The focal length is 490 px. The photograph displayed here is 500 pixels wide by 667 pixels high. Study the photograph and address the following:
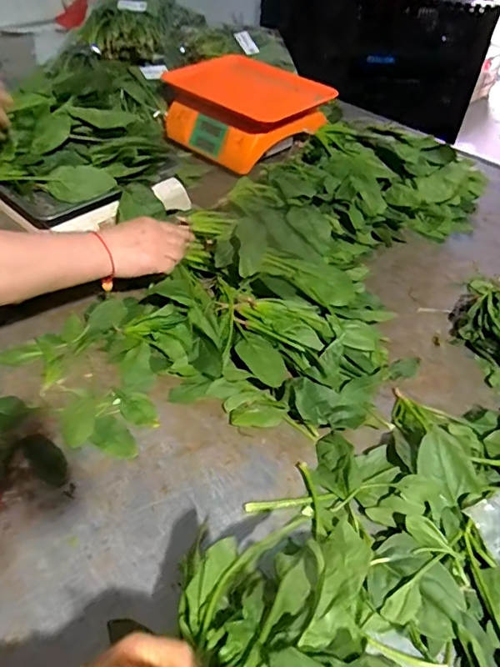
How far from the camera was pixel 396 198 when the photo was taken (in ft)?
2.676

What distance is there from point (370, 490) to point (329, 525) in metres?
0.058

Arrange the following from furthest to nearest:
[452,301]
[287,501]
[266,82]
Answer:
[266,82], [452,301], [287,501]

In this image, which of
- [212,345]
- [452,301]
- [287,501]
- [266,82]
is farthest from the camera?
[266,82]

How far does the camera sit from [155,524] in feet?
1.567

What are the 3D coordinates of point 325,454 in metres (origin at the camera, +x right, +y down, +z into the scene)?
(0.081, 0.131, 0.532)

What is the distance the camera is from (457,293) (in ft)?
2.450

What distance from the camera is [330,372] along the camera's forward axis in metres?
0.599

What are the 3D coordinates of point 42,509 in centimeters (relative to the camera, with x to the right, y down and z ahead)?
(-20.4, 17.3, 48.5)

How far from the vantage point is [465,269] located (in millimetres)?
785

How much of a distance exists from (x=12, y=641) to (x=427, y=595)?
1.166 ft

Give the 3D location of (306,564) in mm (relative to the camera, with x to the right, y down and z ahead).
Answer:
(45, 184, 393)

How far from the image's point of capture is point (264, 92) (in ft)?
3.230

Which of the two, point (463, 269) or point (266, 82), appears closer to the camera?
point (463, 269)

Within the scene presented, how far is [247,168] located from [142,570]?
71.6 cm

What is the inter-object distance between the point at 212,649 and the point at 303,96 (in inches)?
36.68

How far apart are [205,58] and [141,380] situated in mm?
845

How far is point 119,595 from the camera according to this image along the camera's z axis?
0.434 metres

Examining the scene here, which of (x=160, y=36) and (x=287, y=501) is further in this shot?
(x=160, y=36)

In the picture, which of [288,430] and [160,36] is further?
[160,36]

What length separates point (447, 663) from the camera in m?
0.412

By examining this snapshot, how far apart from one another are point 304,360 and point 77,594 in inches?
13.81

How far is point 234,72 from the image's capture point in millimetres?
1049
